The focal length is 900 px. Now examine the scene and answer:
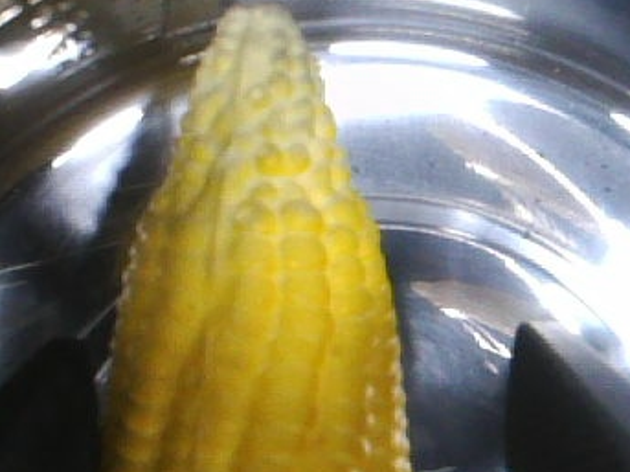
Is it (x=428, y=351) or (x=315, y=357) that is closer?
(x=315, y=357)

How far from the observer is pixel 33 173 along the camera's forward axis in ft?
0.446

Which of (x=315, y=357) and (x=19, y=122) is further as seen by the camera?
(x=19, y=122)

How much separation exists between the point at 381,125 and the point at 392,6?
1.9 cm

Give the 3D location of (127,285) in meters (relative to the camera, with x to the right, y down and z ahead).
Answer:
(-0.023, 0.006, 0.111)

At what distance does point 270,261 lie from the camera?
0.106m

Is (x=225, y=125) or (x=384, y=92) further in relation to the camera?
(x=384, y=92)

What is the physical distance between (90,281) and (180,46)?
39 mm

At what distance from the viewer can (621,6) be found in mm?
130

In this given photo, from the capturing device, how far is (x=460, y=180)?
0.143 metres

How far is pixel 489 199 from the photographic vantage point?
5.66 inches

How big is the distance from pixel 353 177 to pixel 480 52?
28mm

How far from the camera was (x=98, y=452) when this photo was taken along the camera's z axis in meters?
0.116

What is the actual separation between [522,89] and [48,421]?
8.8 centimetres

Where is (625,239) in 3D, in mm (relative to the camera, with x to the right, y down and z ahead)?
(49, 0, 145)

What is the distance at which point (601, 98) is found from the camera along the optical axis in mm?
142

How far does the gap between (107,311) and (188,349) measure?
0.127ft

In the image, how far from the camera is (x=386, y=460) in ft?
0.358

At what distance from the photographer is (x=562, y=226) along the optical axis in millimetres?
145

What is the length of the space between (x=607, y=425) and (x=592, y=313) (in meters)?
0.056

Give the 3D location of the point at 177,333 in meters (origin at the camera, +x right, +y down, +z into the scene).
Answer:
(-0.016, 0.011, 0.106)
